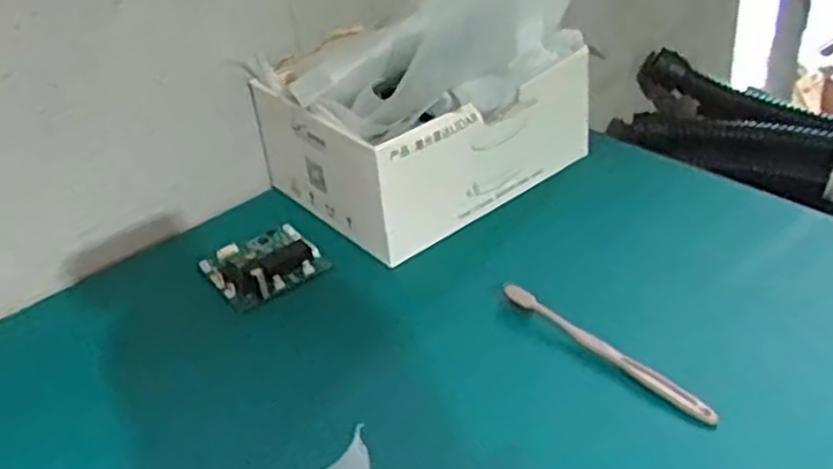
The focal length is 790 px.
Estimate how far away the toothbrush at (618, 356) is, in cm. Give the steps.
Edges: (503, 287), (719, 422)
True size across the line of sight ≈ 18.1 cm
Size in pixels = √((719 − 503)² + (422 − 287)²) = 255 px
Depth = focal length × true size / size in pixels = 790 × 18.1 / 255 = 56.1 cm
